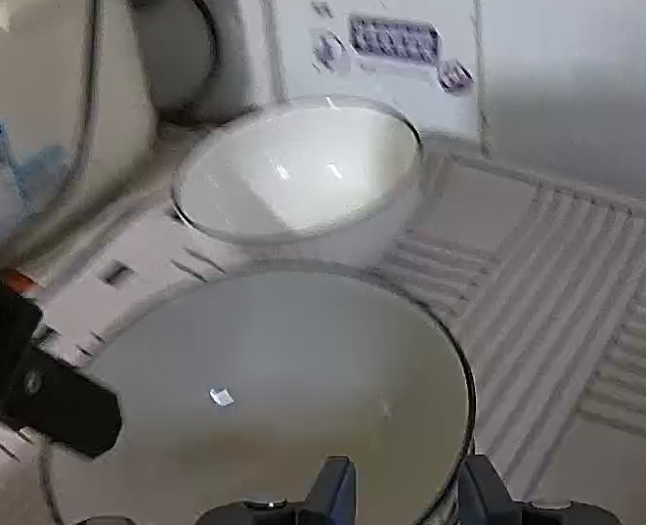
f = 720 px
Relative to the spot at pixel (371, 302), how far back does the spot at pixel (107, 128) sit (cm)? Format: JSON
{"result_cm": 25.2}
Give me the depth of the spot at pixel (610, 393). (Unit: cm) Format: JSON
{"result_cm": 27.2}
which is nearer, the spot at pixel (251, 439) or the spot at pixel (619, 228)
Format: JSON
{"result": "spot at pixel (251, 439)"}
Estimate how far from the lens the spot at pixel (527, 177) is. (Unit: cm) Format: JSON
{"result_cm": 40.5}
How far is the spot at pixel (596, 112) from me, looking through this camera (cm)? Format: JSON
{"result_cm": 37.7}
